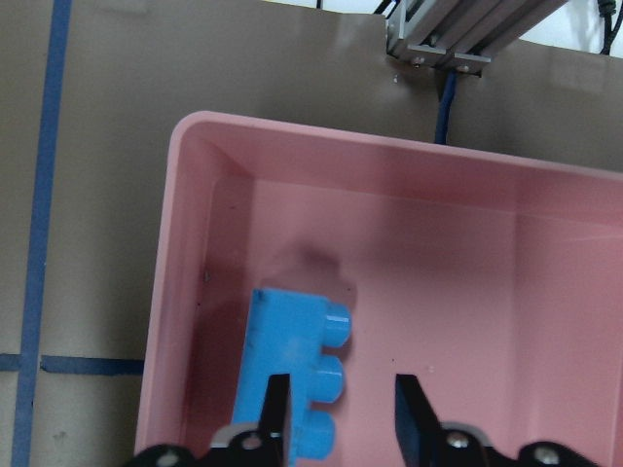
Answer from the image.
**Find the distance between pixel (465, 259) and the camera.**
309 mm

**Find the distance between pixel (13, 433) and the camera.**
268 mm

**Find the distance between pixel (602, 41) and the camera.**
413 mm

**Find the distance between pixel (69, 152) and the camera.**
276 mm

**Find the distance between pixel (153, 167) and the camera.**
283 mm

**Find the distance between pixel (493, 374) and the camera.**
312 mm

